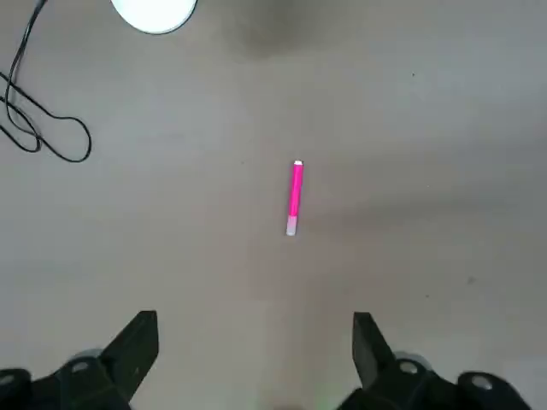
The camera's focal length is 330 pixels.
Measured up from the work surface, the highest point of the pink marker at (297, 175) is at 0.6 inches.
